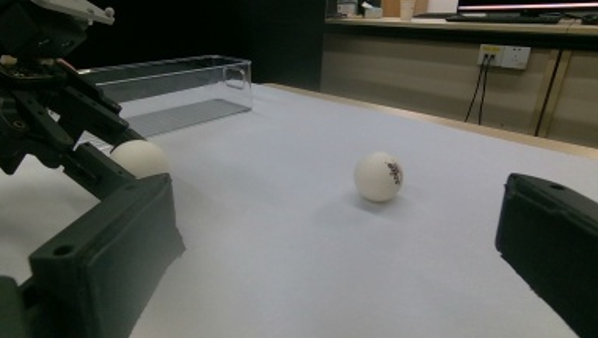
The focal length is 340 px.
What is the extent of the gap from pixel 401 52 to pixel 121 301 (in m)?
1.682

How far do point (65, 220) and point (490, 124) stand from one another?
1.513m

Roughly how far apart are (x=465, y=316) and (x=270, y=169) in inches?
8.36

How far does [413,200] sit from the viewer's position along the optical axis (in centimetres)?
28.1

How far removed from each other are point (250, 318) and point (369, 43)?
1.678 metres

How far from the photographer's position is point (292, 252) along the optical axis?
0.740 ft

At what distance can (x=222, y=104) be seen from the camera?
474 millimetres

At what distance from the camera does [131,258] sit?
0.070m

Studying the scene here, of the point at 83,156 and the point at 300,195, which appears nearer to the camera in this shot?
the point at 83,156

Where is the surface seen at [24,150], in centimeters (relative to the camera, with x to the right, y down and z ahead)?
(-15.4, -1.1, 19.1)

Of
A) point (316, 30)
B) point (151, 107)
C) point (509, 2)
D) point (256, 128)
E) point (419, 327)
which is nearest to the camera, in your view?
point (419, 327)

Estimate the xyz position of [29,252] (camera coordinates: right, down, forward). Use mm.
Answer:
(-181, 56, 230)

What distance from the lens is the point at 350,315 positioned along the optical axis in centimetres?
18.0

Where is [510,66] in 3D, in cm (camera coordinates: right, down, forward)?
(79.2, -38.1, 124.8)

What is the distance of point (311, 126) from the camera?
17.66 inches

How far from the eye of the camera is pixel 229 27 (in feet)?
3.225

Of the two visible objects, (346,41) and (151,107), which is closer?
(151,107)

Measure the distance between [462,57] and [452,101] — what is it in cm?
18.6

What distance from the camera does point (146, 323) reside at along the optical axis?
178mm

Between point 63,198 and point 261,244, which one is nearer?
point 261,244

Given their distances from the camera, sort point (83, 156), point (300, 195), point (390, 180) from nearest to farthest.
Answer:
1. point (83, 156)
2. point (390, 180)
3. point (300, 195)

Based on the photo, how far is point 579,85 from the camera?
45.71 inches

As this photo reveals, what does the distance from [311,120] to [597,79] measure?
1212 mm
